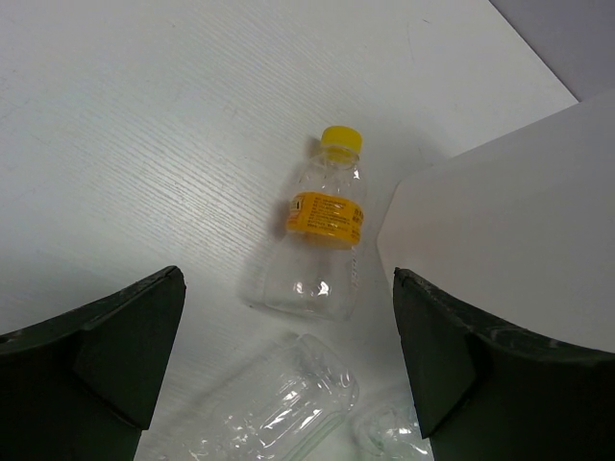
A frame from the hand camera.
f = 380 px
How far is it from the surface at (376, 373) over to the surface at (270, 352)? Tell me briefly. I get 104 mm.
What's the camera depth reading for the surface at (531, 320)? Tell me briefly. Roughly 192 mm from the viewpoint.
Which object, the surface at (407, 215) or the surface at (22, 436), has more distance to the camera? Tell me briefly. That would be the surface at (407, 215).
I'd like the distance from the camera to the surface at (536, 68). Tell me briefly. 432 mm or so.
From the camera, how far is the surface at (376, 373)? Tell me briefly. That's 334 mm.
Give the depth of the surface at (270, 352) relative to the camera. Tell me briefly. 294 mm or so.
Compute the depth of the surface at (191, 398) in camera coordinates. Tell me briefly. 269 mm.
